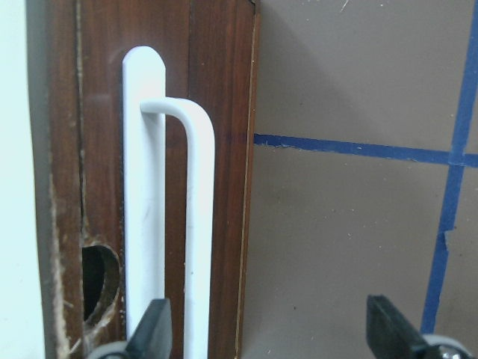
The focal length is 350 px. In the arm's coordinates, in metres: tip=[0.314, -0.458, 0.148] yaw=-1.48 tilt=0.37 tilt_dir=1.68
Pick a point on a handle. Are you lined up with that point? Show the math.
Handle: at (146, 104)
Going straight down, the gripper lands at: (319, 228)
Error right in the picture ≈ -0.048 m
Error up in the picture ≈ 0.093 m
Picture right, in the arm's axes = (cos(yaw), sin(yaw)) = (cos(-1.48), sin(-1.48)) = (0.091, -0.996)
Picture up, in the arm's axes = (-sin(yaw), cos(yaw)) = (0.996, 0.091)
Move = error right × picture right + error up × picture up = -0.048 × (0.091, -0.996) + 0.093 × (0.996, 0.091) = (0.088, 0.056) m
Target = tip + move = (0.314, -0.458) + (0.088, 0.056) = (0.402, -0.402) m
Length of the move = √(0.088² + 0.056²) = 0.104 m
Lined up (within 0.02 m)? 0.104 ≥ 0.02, so no
